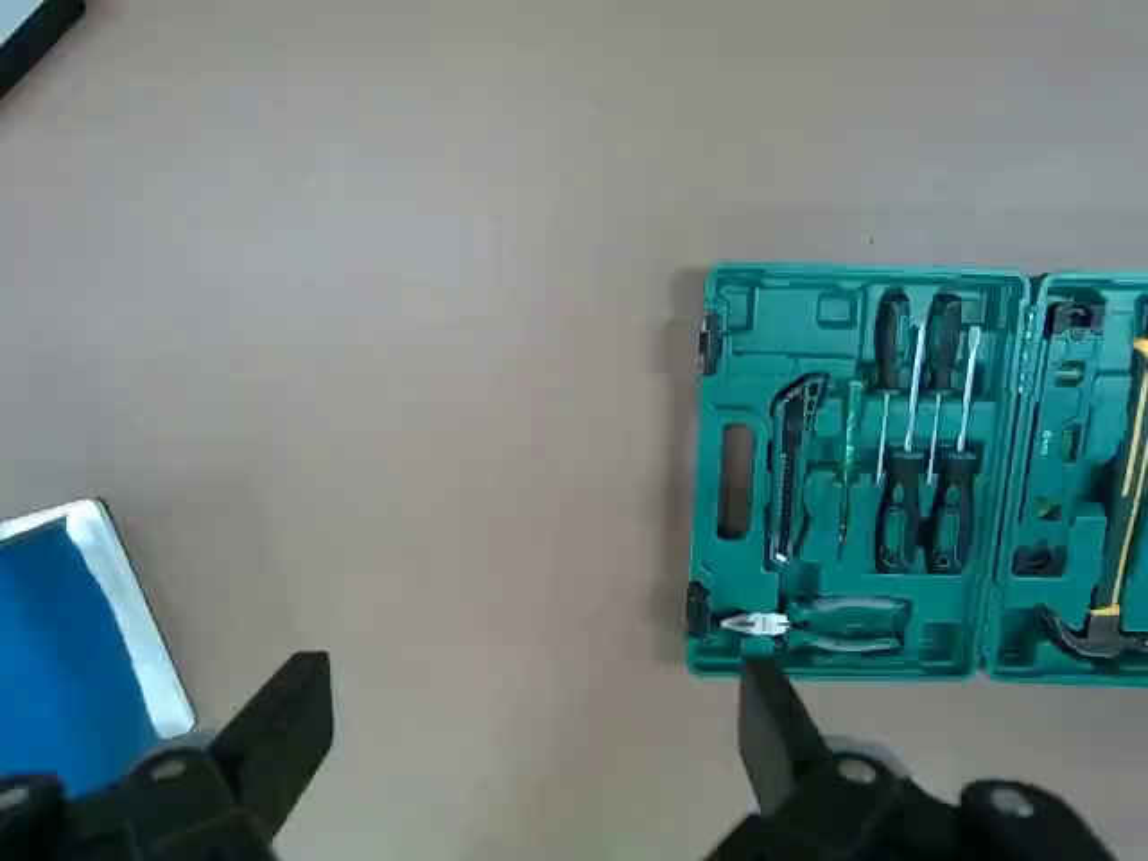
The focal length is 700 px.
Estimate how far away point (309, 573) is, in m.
0.630
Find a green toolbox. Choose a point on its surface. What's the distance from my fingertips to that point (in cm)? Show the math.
Where the fingertips would meet: at (540, 666), depth: about 15.6 cm
Green toolbox: at (922, 438), depth: about 57.5 cm
Ahead = object depth - fingertip depth = 57.5 - 15.6 = 41.9 cm
Right of the fingertips: about 29.5 cm
Down from the fingertips: about -5.2 cm
Distance = sqrt(ahead^2 + right^2 + down^2) = sqrt(41.9^2 + 29.5^2 + (-5.2)^2) = 51.5 cm
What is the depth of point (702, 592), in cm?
60.4
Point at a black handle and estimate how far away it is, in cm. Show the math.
Position in the image: (899, 515)
Edge pixels: (895, 570), (903, 450)
Size in pixels = sqrt((903 - 895)^2 + (570 - 450)^2) = 120 px
Real size: about 10.5 cm
Depth = focal length * real size / size in pixels = 700 * 10.5 / 120 = 61.2 cm
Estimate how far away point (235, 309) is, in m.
0.587
